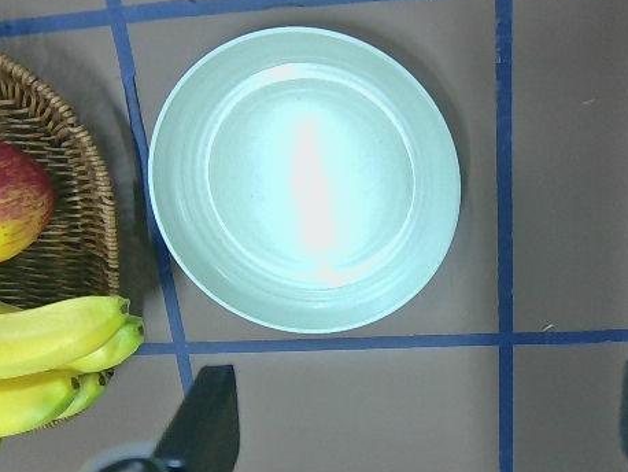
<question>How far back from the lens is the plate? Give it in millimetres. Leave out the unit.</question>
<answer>412</answer>
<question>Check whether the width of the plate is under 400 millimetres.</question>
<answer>Yep</answer>
